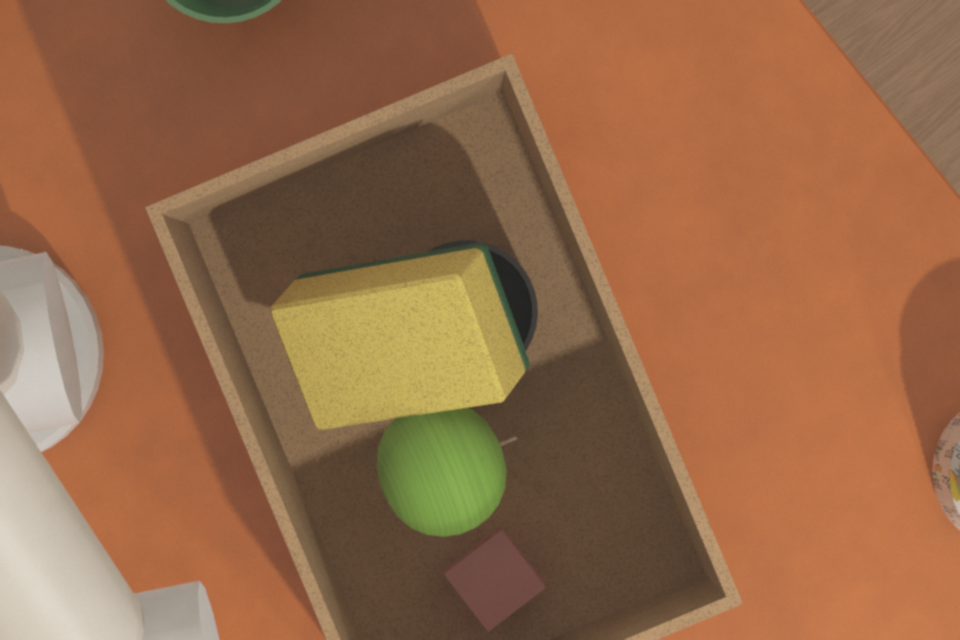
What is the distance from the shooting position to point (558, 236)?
1987 mm

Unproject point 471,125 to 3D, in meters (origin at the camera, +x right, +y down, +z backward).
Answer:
(-0.005, -0.107, -1.987)

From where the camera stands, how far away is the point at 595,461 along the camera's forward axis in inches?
78.22

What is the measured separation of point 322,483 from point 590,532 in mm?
150

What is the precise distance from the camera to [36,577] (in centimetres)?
151.9

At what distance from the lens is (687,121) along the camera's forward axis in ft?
6.53

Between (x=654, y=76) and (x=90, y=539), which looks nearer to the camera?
(x=90, y=539)

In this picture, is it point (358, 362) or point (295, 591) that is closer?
point (358, 362)

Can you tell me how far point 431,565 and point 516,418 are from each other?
0.09 meters

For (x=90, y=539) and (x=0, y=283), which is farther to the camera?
(x=0, y=283)

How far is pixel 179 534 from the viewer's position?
1.99 m

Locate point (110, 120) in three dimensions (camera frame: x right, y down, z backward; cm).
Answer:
(-20.3, -11.0, -199.0)

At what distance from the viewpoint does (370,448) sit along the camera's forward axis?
198.7 cm

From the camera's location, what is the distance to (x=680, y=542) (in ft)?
6.52

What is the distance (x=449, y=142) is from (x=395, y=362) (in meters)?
0.17

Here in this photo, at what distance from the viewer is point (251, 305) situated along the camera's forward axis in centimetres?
198.7

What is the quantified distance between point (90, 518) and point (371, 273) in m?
0.24
